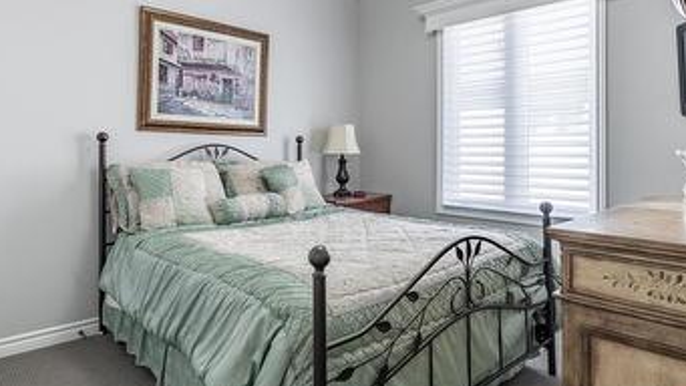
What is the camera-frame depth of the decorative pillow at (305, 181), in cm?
347.9
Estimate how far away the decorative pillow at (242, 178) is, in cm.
323.4
